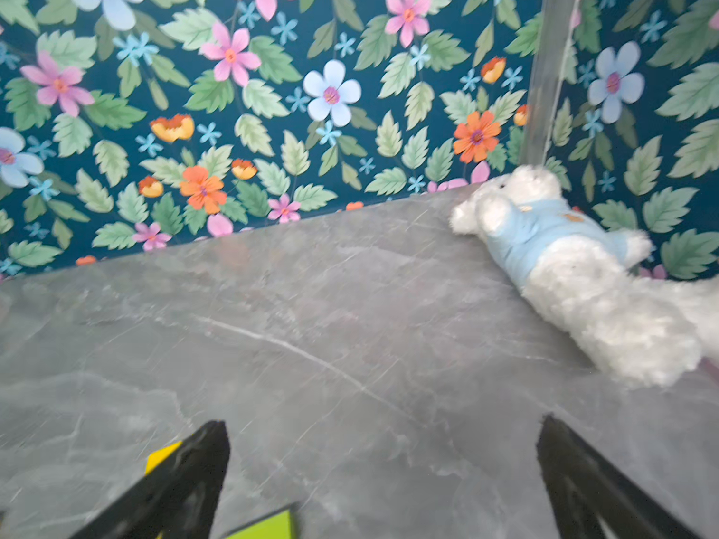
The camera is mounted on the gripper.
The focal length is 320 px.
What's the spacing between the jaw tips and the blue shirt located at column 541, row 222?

about 30.6 cm

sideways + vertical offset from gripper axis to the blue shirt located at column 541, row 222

17.4 cm right, 3.0 cm down

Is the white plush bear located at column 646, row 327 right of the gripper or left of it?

right

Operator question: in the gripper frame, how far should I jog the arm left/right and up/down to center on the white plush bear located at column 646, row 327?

18.6 cm right, 5.0 cm down

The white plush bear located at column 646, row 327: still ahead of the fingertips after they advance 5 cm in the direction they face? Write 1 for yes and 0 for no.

1

